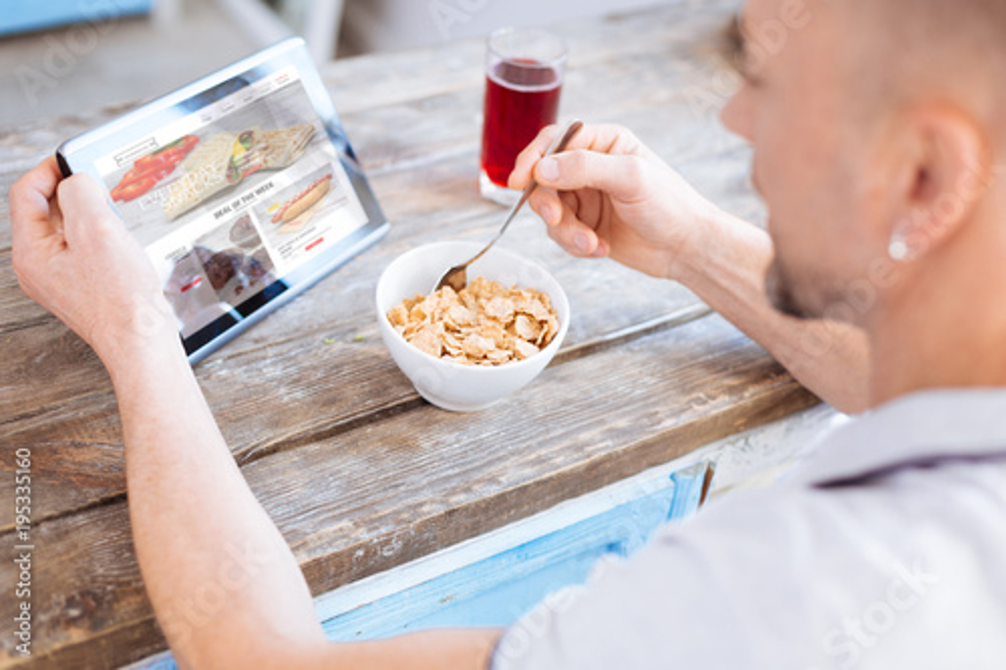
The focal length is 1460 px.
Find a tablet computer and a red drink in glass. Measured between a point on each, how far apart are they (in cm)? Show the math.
Tablet computer: at (234, 192), depth ≈ 99.5 cm
Red drink in glass: at (518, 101), depth ≈ 113.1 cm
Difference across the image ≈ 21.2 cm
Depth difference = 113.1 - 99.5 = 13.6 cm
Total distance = sqrt(difference across the image^2 + depth difference^2) = sqrt(21.2^2 + 13.6^2) = 25.2 cm
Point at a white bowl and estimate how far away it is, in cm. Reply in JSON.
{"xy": [451, 373], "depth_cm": 92.5}
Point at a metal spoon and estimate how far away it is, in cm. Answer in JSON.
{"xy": [461, 270], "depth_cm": 101.5}
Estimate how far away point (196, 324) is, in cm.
96.5
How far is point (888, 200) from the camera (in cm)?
76.5
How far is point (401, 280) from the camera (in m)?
0.995
